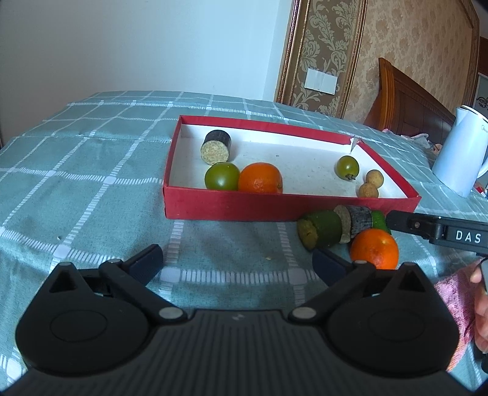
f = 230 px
If the robot picked up the smaller green fruit near x=347, y=167, it would carry it to the orange near x=259, y=182 by moving it to the left in the frame.
The horizontal direction the shallow tray near x=225, y=210 must move in the image to reach the green cut chunk is right.
from the camera's view, the large green fruit near x=222, y=176 is, relative to the smaller green fruit near x=347, y=167, on the left.
